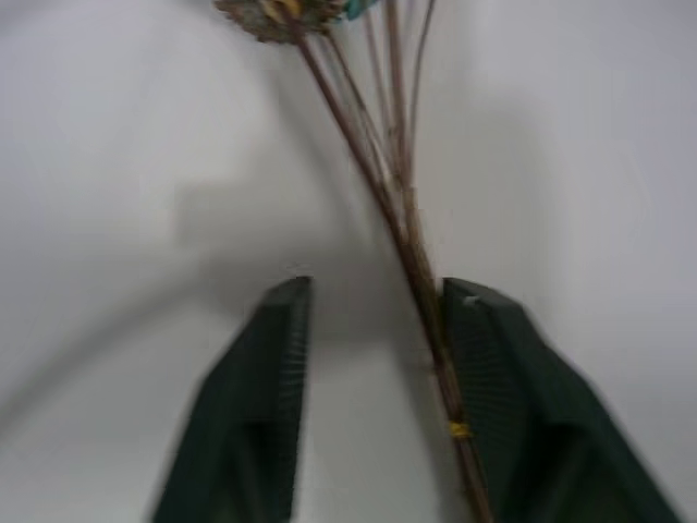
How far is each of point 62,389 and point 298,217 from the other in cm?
7.6

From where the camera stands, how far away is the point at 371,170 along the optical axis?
11.3 centimetres

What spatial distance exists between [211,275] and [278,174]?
0.03 m

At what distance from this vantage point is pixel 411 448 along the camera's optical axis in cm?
10.8

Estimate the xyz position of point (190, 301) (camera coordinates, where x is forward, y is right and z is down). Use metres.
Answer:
(0.113, -0.041, 0.010)

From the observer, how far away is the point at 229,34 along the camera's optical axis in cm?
11.3

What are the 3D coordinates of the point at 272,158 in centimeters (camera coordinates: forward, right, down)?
(11.4, -2.0, -2.8)

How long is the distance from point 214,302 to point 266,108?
0.173 ft

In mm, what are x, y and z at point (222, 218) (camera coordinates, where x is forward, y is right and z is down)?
(113, -33, -12)

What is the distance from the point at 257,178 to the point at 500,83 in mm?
70

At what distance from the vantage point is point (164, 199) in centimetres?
11.3

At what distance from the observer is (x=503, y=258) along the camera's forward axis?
11.5cm

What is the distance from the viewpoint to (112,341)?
4.40 inches

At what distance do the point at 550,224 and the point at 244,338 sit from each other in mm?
87

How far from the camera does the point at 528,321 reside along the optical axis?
7.7 cm

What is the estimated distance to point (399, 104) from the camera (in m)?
0.11

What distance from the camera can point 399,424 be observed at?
4.29 inches

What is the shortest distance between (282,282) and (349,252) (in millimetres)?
19
